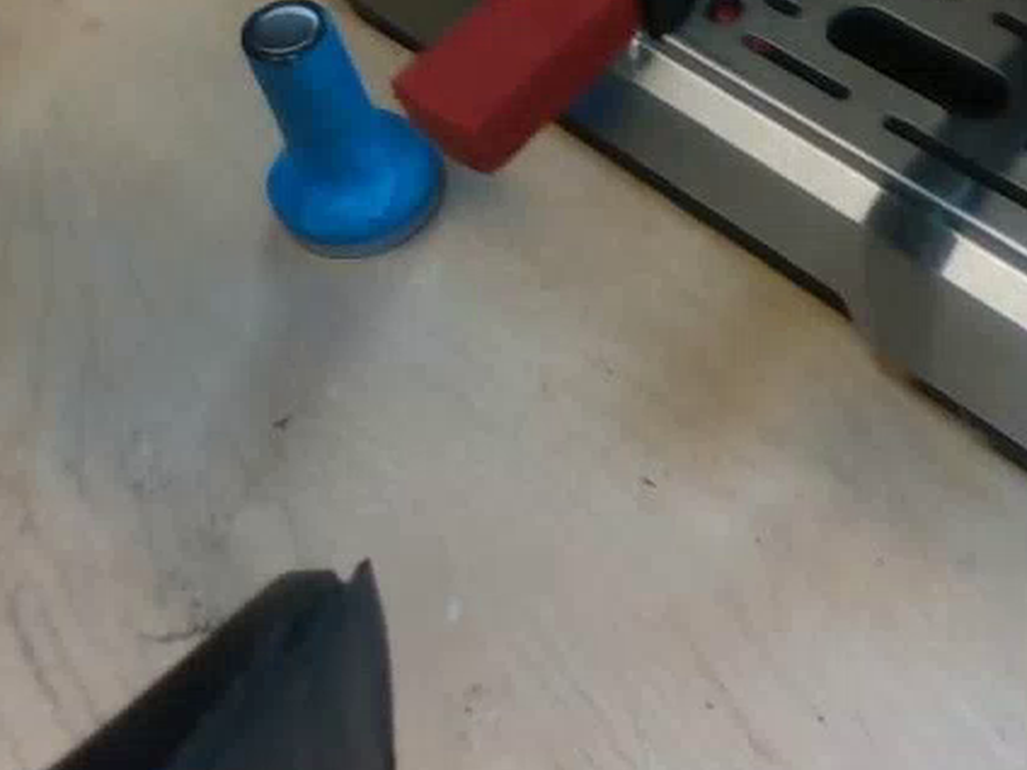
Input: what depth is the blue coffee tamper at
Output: Roughly 43.0cm.
